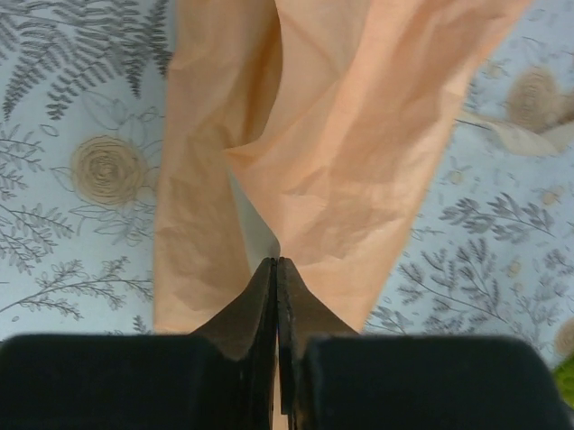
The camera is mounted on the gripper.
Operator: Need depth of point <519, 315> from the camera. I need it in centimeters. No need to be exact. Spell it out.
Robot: Thirty-three centimetres.
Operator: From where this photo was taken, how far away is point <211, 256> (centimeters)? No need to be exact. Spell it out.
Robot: Twenty-three centimetres.
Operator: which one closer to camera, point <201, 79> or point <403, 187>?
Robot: Point <201, 79>.
